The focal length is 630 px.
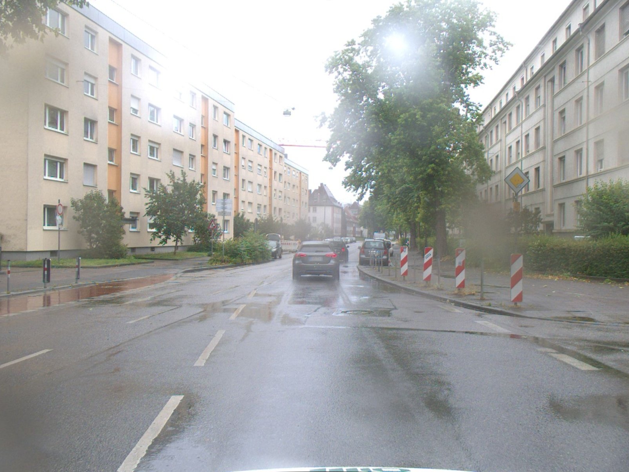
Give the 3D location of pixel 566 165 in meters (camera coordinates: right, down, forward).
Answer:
(16.56, -4.43, 41.40)

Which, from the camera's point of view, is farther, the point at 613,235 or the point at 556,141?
the point at 556,141

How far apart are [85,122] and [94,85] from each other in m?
3.14

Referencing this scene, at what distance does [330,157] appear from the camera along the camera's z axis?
1784 inches

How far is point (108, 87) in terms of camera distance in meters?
43.5

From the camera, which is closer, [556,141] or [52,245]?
[52,245]

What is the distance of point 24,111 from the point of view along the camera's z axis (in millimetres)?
34984

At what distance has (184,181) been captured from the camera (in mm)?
47612

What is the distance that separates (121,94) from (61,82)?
716cm

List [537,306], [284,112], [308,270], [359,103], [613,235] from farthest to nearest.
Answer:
[359,103] → [284,112] → [308,270] → [613,235] → [537,306]

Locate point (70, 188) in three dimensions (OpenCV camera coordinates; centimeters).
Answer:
(-1489, -279, 3910)

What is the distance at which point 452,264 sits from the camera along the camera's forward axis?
16.8 meters

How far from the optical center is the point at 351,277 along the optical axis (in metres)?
22.9

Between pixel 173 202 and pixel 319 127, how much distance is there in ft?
40.3

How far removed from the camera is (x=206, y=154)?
63610 millimetres

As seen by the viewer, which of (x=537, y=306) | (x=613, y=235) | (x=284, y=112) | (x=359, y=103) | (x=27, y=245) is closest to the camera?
(x=537, y=306)

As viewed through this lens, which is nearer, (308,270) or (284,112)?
(308,270)

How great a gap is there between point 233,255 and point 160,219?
9893mm

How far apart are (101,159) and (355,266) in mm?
26100

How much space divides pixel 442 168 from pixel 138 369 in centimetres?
3388

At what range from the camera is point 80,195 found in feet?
132

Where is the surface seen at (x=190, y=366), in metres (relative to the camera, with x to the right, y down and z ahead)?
(-1.40, 1.41, 7.21)

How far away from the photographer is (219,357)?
780cm
